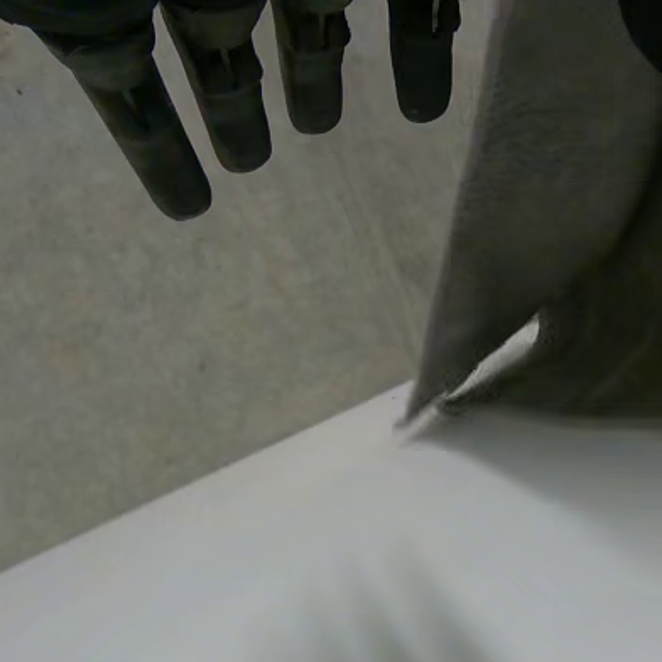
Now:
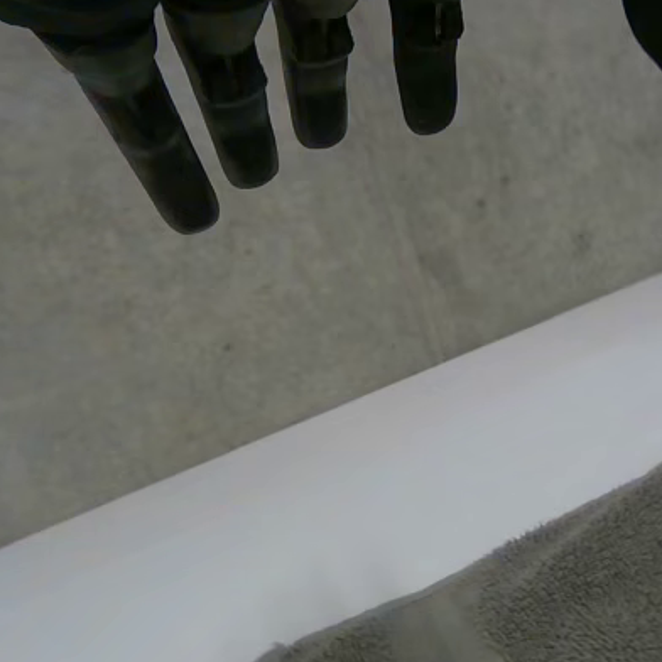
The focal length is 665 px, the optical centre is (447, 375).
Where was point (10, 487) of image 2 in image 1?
out of view
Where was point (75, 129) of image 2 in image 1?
[33, 151]
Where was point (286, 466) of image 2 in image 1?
[262, 489]
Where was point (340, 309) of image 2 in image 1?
[318, 323]
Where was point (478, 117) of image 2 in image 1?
[452, 118]
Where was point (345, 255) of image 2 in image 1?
[320, 267]
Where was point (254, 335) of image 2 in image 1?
[230, 353]
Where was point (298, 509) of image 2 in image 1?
[267, 535]
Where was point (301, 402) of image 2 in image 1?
[282, 420]
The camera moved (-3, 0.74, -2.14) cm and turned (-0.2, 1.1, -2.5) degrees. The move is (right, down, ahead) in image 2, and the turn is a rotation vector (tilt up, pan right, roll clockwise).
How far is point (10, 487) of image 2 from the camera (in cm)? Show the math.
Match in image 1: out of view, so can't triangulate
Estimated depth: about 60.7 cm
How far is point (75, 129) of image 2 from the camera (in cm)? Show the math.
Match in image 1: (33, 151)
Lens distortion: small
Corrected for the turn = (33, 151) rotated by (0.2, -1.1, 2.5) degrees = (25, 127)
Disparity in x = 25 - 75 = -50 px
Pixels from centre = 25 - 447 = -422 px
Depth = (focal length * move right - pixels from centre * move ahead) / disparity = (665 * (-3) - (-422) * (-2.14)) / (-50) = (-1995 - 903.08) / (-50) = -2898.08 / (-50) = 58.0 cm
